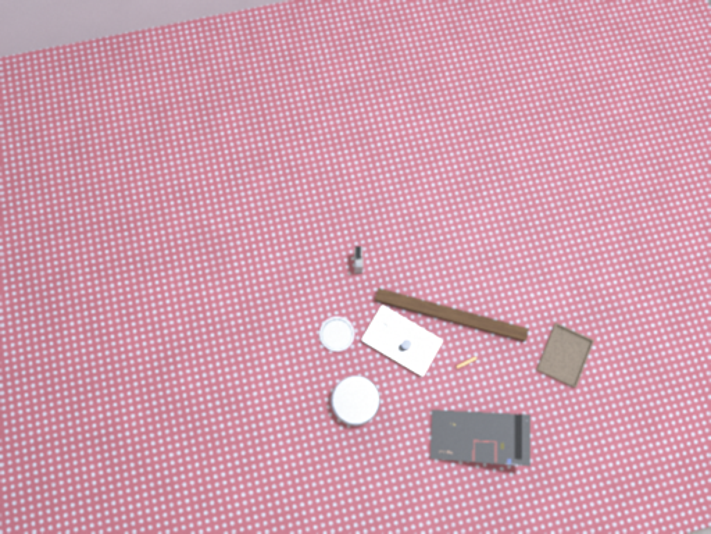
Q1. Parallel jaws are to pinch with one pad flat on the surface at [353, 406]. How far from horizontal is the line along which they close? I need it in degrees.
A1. 90

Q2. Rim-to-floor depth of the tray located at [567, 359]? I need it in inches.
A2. 0.4

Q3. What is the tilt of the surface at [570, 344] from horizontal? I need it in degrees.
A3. 0

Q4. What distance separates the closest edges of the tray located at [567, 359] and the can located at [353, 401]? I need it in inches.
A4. 11.4

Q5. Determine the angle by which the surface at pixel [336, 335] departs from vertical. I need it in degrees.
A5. 90

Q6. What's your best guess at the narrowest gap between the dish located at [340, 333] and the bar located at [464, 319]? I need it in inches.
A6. 2.5

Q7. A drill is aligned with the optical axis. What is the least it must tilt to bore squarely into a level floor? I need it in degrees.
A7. 15

